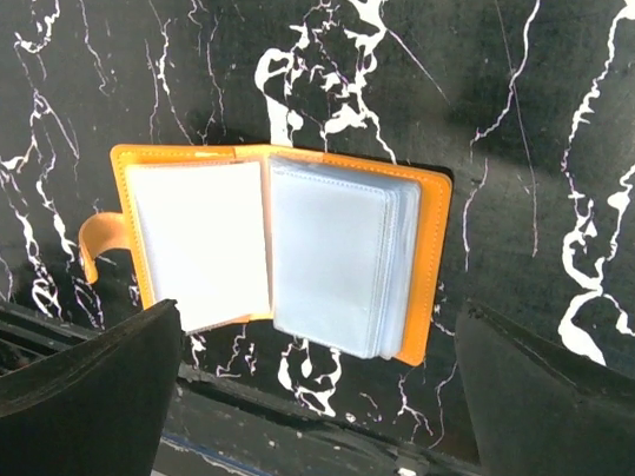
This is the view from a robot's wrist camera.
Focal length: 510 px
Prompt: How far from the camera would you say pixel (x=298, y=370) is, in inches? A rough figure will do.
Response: 12

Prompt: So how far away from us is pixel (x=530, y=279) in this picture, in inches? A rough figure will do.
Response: 9

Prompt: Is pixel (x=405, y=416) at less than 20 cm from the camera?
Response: No

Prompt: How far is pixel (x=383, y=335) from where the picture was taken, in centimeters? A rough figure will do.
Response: 25

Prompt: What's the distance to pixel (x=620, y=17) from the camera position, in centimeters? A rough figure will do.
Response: 16

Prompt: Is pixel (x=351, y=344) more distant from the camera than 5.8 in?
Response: Yes

